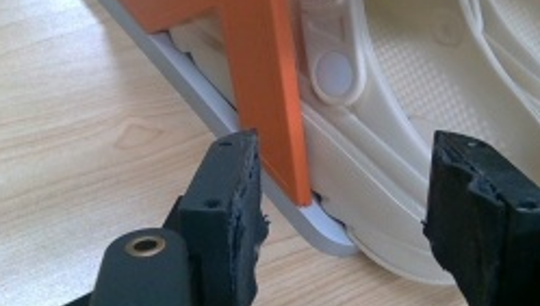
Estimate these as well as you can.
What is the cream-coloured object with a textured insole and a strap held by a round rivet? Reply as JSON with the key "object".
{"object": "clog"}
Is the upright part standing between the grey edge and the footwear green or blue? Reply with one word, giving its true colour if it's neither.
Orange
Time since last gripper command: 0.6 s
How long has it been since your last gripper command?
0.6 seconds
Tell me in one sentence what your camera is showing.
Your two black gripper fingers are in front of pale clog-style slippers beside an orange part and a grey edge, over a light wood-look surface.
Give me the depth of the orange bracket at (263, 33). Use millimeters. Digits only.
168
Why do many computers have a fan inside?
The fan moves air to keep the computer's parts from overheating.
